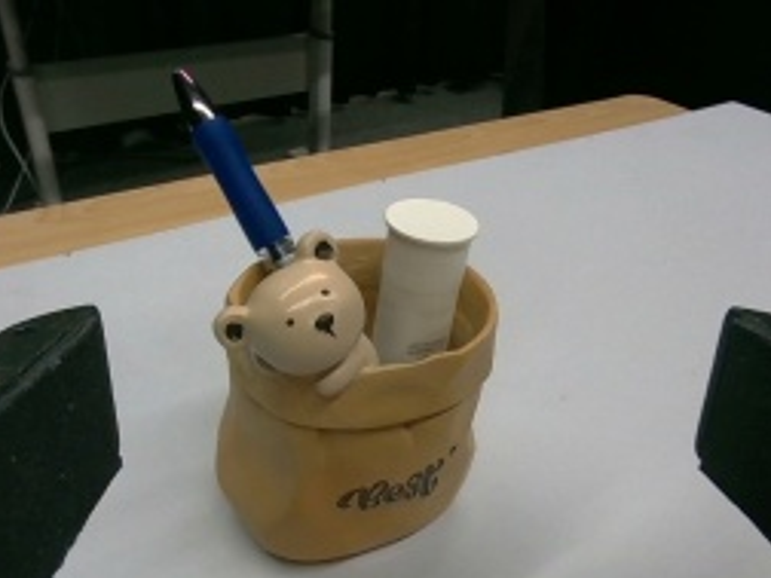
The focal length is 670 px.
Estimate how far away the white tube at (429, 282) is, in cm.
19.6
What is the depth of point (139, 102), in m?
1.652
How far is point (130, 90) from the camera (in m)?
1.622
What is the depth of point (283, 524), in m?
0.196
